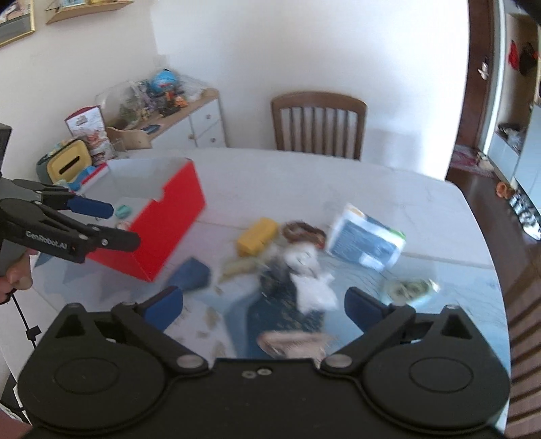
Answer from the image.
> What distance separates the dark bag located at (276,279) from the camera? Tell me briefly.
Somewhere near 13 inches.
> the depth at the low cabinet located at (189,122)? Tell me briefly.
It's roughly 41 inches from the lens.
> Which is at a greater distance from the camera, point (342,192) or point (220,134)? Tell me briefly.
The farther one is point (220,134).
